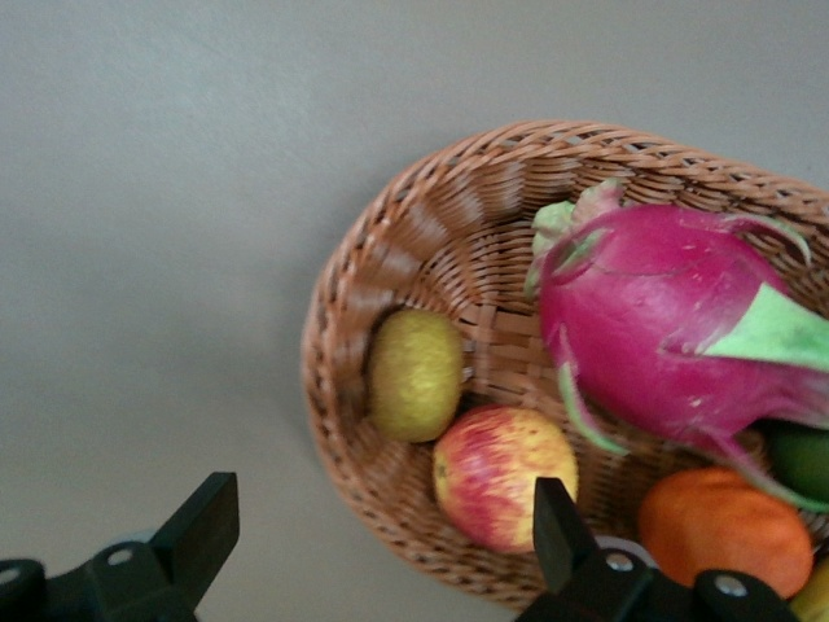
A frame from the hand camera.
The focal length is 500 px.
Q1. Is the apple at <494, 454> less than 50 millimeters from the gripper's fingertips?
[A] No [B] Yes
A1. [A]

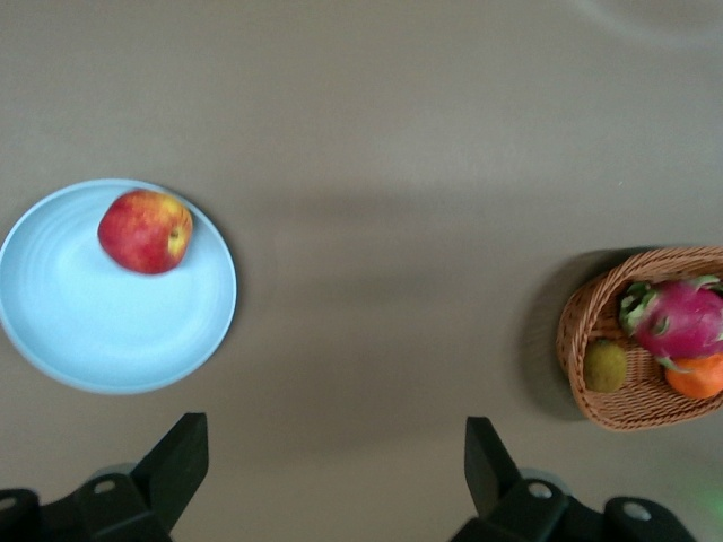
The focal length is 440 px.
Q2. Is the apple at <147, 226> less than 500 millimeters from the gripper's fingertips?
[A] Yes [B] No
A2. [A]

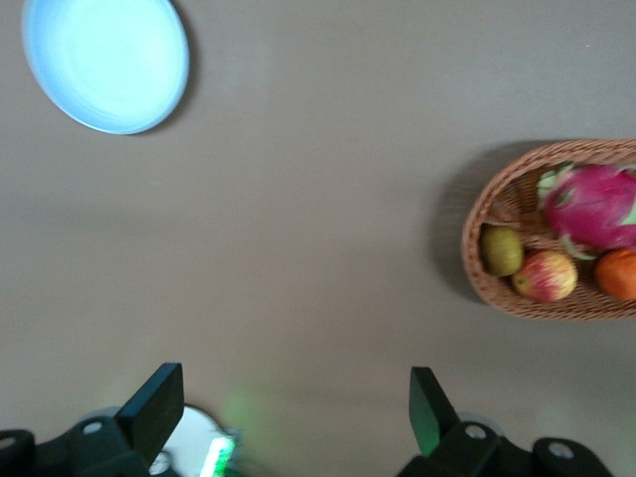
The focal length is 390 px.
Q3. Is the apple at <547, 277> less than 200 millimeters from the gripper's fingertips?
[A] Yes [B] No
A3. [B]

